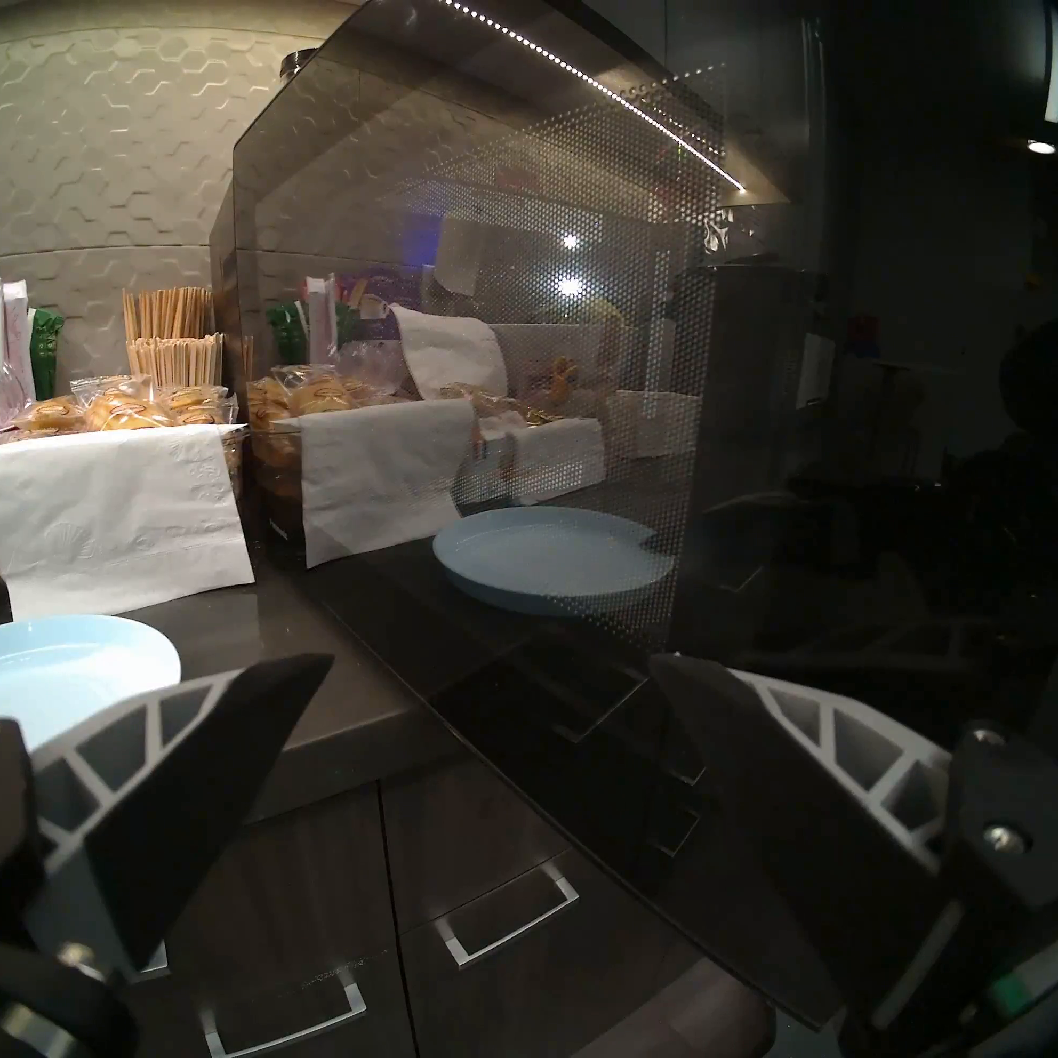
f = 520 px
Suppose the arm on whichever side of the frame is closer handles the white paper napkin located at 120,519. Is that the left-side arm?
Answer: yes
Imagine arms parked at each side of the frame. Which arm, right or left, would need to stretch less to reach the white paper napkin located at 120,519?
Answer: left
